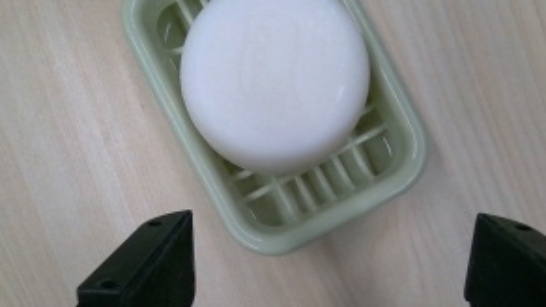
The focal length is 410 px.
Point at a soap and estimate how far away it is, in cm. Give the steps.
Location: (273, 72)
Edges: (192, 122), (357, 26)
Size in pixels = sqrt((357 - 192)^2 + (122 - 26)^2) = 191 px
Actual size: about 6.3 cm
Distance from the camera = focal length * actual size / size in pixels = 410 * 6.3 / 191 = 13.5 cm
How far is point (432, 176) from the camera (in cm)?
18.2
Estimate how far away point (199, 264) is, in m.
0.184
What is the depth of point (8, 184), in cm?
18.4
